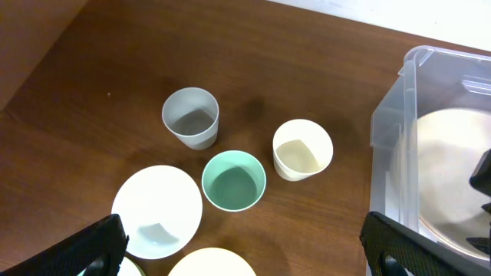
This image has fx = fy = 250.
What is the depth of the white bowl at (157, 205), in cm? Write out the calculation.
Actual size ≈ 12.1 cm
Edges: (143, 170), (175, 252)
Size in the image = √((175 - 143)² + (252 - 170)²) = 88 px
Distance = focal length × actual size / size in the image = 250 × 12.1 / 88 = 34.4 cm
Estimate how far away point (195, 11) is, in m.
0.540
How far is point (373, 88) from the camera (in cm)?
45.9
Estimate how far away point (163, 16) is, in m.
0.535
